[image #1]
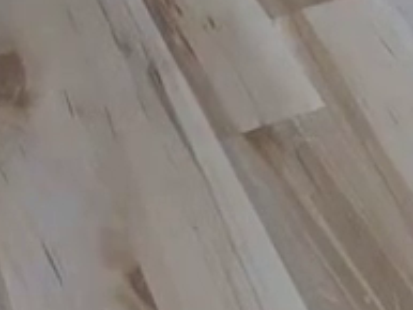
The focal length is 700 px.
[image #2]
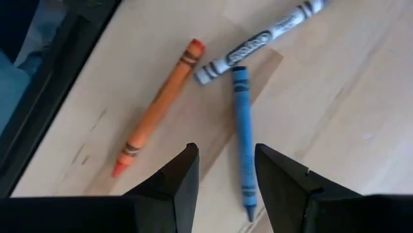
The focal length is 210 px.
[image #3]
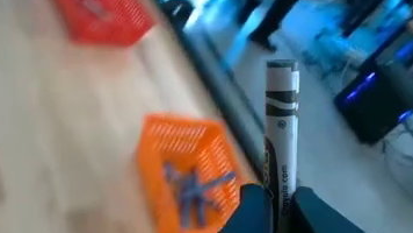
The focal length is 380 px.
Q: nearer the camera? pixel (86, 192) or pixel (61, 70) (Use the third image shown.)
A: pixel (86, 192)
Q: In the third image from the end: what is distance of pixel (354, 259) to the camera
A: approximately 9.1 in
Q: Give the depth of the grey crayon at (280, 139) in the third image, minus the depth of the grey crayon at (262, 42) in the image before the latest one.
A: -0.8 in
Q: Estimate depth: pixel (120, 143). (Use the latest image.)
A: approximately 18.4 in
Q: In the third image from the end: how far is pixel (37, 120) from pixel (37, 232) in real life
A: approximately 1.9 in
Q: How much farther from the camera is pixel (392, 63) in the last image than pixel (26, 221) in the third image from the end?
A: 105.3 in
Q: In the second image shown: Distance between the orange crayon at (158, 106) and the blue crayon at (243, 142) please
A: approximately 2.1 in
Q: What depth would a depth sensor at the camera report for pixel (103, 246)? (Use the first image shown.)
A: approximately 9.1 in
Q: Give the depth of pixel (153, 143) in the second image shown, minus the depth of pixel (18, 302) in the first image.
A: -3.6 in
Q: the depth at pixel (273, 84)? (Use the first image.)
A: approximately 10.9 in
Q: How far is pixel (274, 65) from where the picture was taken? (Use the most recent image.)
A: approximately 3.6 in
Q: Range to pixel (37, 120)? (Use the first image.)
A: approximately 10.3 in
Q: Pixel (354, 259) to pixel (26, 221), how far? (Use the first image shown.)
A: approximately 4.4 in
